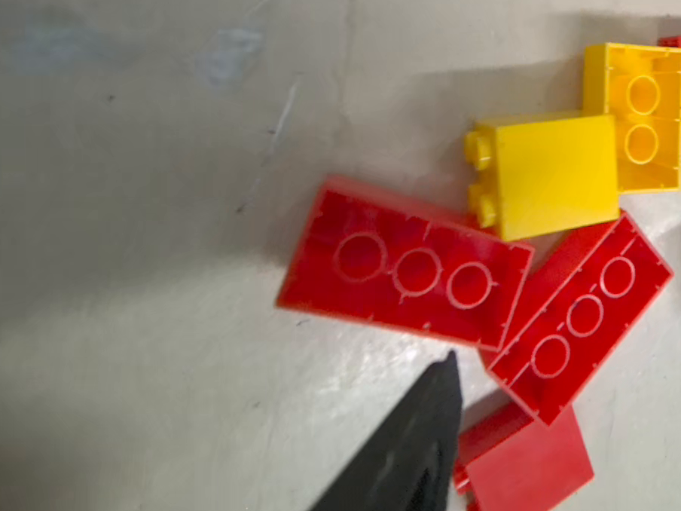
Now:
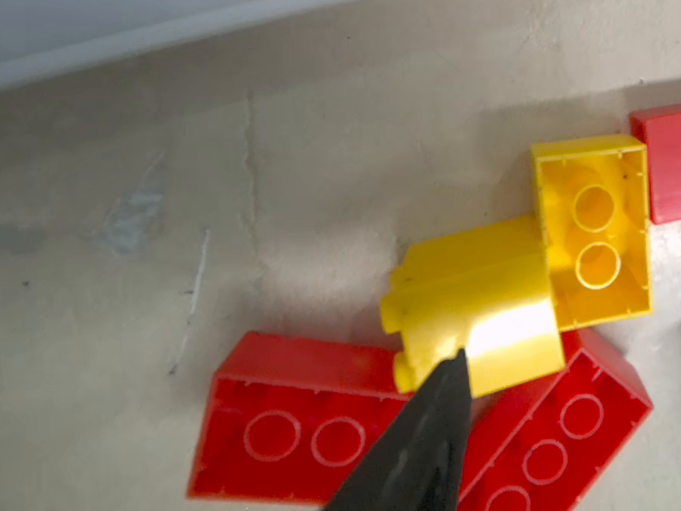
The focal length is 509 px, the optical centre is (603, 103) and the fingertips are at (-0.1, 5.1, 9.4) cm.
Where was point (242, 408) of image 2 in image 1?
[336, 226]
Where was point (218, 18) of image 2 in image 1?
out of view
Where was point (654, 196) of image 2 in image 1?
out of view
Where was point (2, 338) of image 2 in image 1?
[76, 147]
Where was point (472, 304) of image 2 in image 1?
[550, 149]
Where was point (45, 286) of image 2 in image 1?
[130, 103]
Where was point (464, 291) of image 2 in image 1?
[543, 138]
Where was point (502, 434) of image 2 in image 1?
[556, 283]
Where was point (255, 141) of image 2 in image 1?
[356, 2]
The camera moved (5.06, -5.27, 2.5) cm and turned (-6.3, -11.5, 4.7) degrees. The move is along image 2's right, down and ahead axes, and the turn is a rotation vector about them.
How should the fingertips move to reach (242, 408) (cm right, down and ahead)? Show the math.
Same point in image 1: (336, 226)
Lens distortion: small
Corrected for the turn = (336, 226) rotated by (6.3, 11.5, -4.7) degrees = (467, 176)
Parallax in y = 176 − 408 = -232 px
Pixels from centre = 176 − 103 = 73 px
Depth = (focal length × move down − pixels from centre × move ahead) ÷ parallax = (509 × (-5.27) − 73 × 2.5) ÷ (-232) = (-2682.43 − 182.5) ÷ (-232) = -2864.93 ÷ (-232) = 12.3 cm
Right of the camera ≈ -8.7 cm
Down from the camera ≈ 6.9 cm
From the fingertips = (right, down, depth) − fingertips = (-8.7, 6.9, 12.3) − (-0.1, 5.1, 9.4) = (-8.6, 1.8, 2.9) cm
Between the fingers? no
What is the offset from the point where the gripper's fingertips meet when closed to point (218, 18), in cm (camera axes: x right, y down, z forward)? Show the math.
Same point in image 1: out of view, so can't triangulate
Depth ≈ 10.8 cm
Right of the camera = (x − centre x) × depth ÷ focal length = (218 − 603) × 10.8 ÷ 509 = -8.2 cm
Down from the camera = (y − centre y) × depth ÷ focal length = (18 − 103) × 10.8 ÷ 509 = -1.8 cm
From the fingertips = (right, down, depth) − fingertips = (-8.2, -1.8, 10.8) − (-0.1, 5.1, 9.4) = (-8.1, -6.9, 1.4) cm
Between the fingers? no
